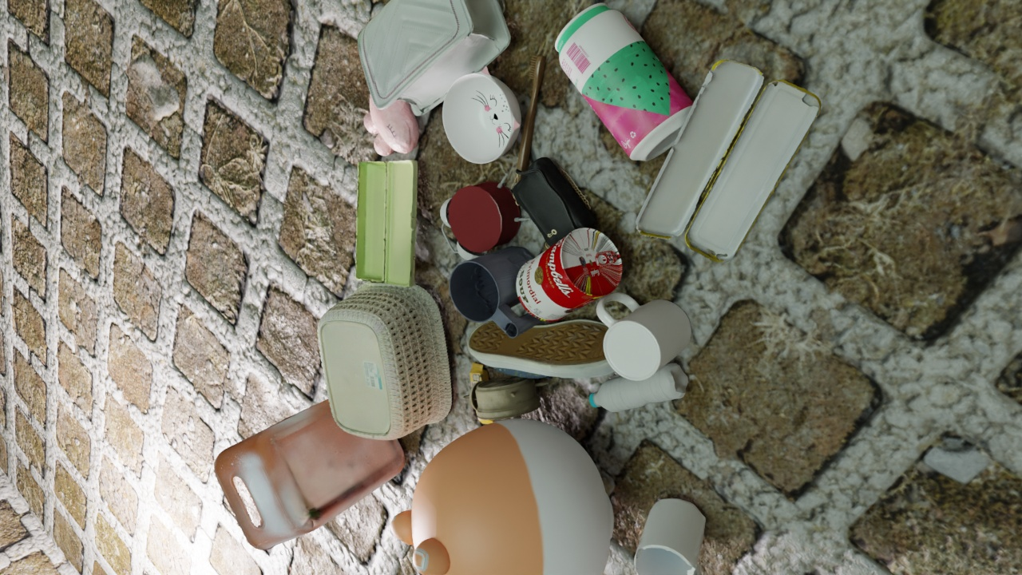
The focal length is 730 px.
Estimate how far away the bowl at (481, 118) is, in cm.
95.5
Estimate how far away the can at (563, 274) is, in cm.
91.0
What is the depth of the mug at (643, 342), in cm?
88.7
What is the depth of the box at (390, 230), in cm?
110.6
